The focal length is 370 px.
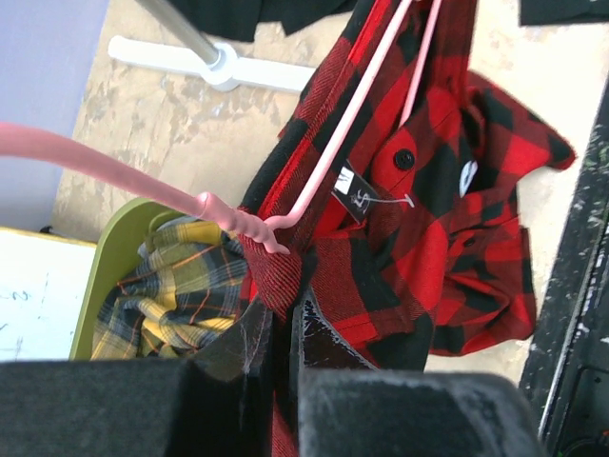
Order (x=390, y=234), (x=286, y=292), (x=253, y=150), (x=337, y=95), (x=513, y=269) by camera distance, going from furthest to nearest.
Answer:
1. (x=253, y=150)
2. (x=513, y=269)
3. (x=390, y=234)
4. (x=337, y=95)
5. (x=286, y=292)

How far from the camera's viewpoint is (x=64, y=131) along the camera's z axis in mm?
571

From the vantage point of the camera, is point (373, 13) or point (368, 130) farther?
point (368, 130)

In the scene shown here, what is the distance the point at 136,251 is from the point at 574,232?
48.7cm

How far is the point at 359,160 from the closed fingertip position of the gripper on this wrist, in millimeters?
79

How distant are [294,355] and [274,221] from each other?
0.155 ft

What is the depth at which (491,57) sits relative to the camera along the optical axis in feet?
1.439

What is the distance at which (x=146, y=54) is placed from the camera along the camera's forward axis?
0.533 meters

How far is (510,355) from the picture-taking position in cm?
41.8

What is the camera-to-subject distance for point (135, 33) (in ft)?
1.853

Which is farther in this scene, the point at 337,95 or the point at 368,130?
the point at 368,130

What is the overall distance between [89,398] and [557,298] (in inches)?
19.36

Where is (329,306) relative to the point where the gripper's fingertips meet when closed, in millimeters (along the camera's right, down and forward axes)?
(17, 7, 11)

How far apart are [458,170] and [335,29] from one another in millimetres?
343

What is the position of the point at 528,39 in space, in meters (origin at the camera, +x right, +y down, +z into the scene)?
(0.258, -0.226, 0.430)

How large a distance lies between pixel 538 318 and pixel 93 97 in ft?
2.275

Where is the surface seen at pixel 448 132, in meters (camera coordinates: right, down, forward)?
(0.090, -0.064, 0.239)

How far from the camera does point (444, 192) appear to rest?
22.3 cm

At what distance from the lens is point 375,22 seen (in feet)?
0.501

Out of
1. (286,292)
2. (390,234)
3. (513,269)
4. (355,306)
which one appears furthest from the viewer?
(513,269)

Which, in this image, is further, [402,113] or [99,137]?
[99,137]

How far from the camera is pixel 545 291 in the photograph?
413mm

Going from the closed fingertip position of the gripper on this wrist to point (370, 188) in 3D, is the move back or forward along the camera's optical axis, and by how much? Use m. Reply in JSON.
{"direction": "forward", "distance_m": 0.037}

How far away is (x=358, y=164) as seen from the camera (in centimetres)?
18.6

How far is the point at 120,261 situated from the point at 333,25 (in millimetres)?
394

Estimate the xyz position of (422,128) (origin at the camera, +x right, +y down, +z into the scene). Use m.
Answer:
(0.068, -0.063, 0.223)

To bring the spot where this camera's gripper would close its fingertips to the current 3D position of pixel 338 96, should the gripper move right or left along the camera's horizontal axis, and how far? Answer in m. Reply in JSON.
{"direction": "right", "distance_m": 0.019}
